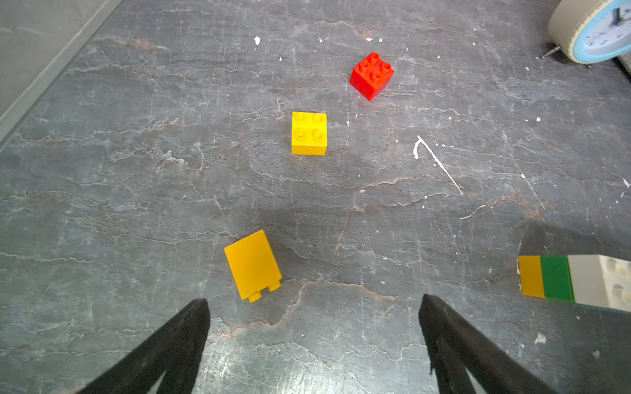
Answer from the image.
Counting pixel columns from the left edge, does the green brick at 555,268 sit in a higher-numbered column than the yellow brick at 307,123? yes
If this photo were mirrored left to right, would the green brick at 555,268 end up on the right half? no
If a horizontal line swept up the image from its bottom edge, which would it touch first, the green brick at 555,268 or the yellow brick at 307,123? the green brick
